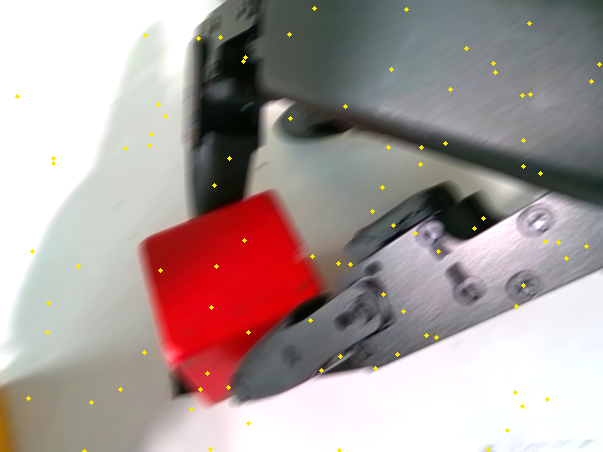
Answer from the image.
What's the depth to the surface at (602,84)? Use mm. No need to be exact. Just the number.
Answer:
48
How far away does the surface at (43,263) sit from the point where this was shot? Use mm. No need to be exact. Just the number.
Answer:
243
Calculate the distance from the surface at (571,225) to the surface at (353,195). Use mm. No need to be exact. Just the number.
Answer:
152
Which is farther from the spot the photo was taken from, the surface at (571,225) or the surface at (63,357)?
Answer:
surface at (63,357)
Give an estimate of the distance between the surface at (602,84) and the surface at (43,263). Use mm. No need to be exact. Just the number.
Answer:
261
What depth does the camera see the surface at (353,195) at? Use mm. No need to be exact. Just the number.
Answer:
219
